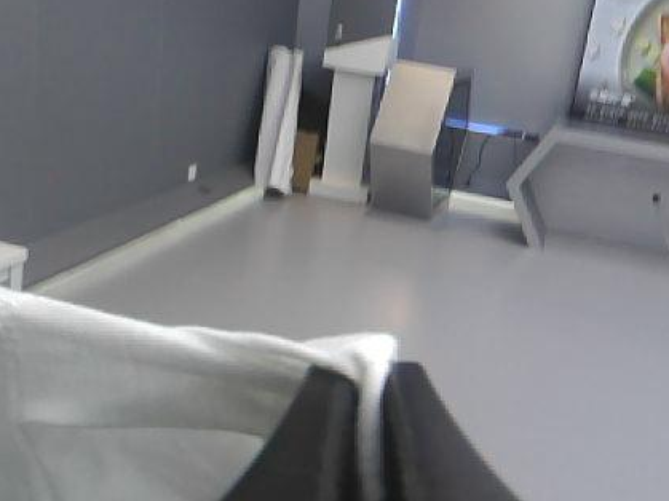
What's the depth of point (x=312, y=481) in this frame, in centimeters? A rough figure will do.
Maybe 9 cm.

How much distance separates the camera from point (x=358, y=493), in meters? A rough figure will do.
The depth is 0.11 m.

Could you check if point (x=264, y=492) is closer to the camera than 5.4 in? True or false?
True

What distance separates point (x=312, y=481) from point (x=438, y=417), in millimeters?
Around 21 mm.

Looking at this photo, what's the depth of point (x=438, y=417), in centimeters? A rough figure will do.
Its depth is about 10 cm.

